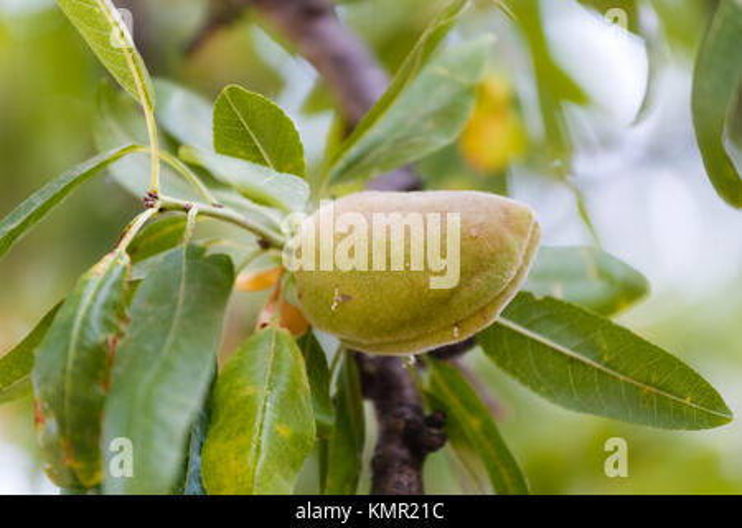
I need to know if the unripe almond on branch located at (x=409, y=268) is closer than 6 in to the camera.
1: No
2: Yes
1
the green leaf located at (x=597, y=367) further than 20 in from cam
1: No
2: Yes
1
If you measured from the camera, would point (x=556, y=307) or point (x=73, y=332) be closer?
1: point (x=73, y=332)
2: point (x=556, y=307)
1
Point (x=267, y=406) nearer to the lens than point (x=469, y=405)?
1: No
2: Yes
2
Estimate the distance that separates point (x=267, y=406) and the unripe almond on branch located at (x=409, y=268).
1 in
